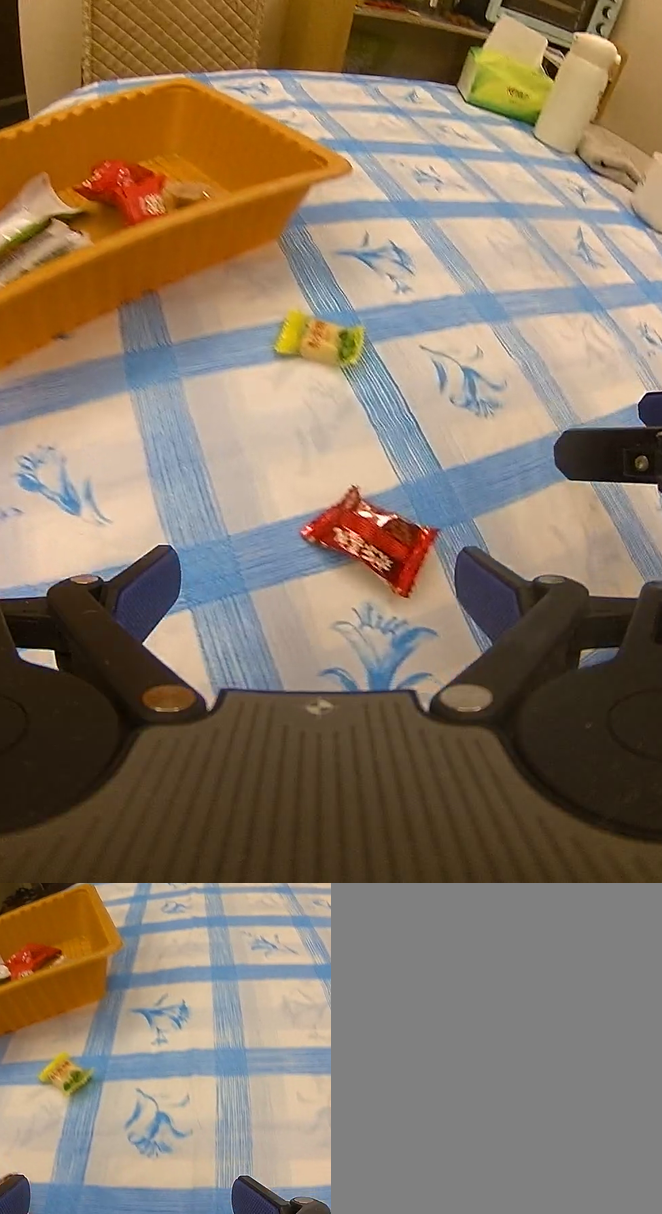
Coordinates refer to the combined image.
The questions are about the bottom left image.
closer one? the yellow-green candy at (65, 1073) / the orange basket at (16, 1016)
The yellow-green candy is nearer.
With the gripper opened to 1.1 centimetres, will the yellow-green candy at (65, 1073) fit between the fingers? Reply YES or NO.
NO.
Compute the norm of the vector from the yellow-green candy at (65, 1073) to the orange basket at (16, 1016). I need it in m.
I'd say 0.101 metres.
